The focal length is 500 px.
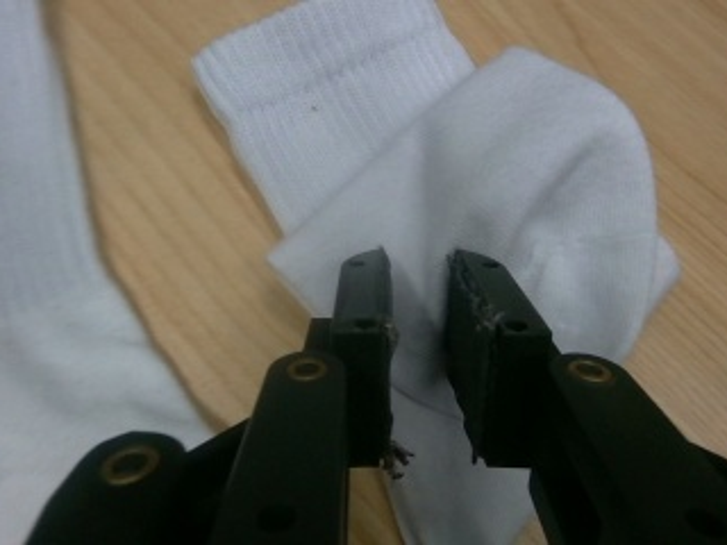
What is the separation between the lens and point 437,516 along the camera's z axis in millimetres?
90

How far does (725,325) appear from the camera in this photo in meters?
0.13

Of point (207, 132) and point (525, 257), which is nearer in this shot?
point (525, 257)

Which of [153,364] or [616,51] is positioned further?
[616,51]

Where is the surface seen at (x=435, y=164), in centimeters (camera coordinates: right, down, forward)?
(1.6, -2.3, 10.7)

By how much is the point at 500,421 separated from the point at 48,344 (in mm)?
98

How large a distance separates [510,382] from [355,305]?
2.7 cm

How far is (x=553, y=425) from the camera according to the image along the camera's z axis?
6.7 centimetres

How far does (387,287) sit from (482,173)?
0.106 feet

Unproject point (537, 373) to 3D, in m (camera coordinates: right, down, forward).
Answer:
(0.026, 0.015, 0.073)

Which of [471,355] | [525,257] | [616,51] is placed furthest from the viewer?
[616,51]

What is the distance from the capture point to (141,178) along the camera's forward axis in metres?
0.13

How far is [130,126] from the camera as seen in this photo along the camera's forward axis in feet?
0.43

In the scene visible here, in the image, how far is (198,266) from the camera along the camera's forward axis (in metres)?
0.12

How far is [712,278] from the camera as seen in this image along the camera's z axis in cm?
13.0

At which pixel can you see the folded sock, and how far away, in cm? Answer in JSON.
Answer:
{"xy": [525, 194], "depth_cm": 10.0}

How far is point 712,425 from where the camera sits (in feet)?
0.39

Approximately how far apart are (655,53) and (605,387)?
0.13m
